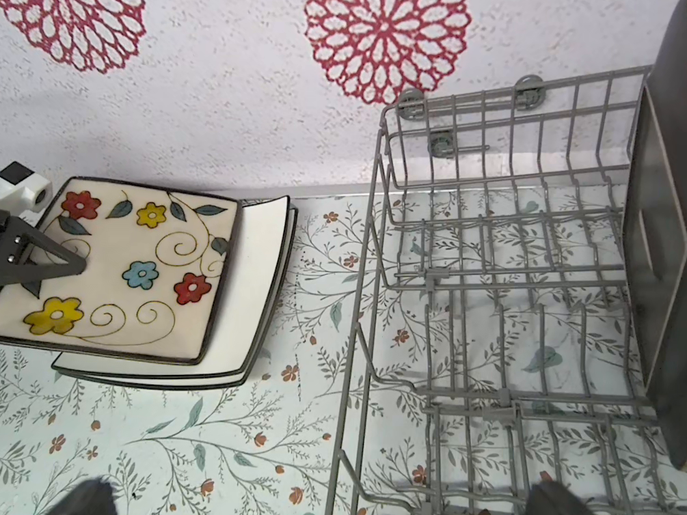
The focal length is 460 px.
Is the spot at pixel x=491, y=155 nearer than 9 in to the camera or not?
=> no
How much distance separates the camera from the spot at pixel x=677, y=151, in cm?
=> about 24.3 cm
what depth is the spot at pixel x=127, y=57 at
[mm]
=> about 557 mm
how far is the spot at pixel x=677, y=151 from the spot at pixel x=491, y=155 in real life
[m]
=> about 0.285 m
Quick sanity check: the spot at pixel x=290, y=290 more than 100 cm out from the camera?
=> no
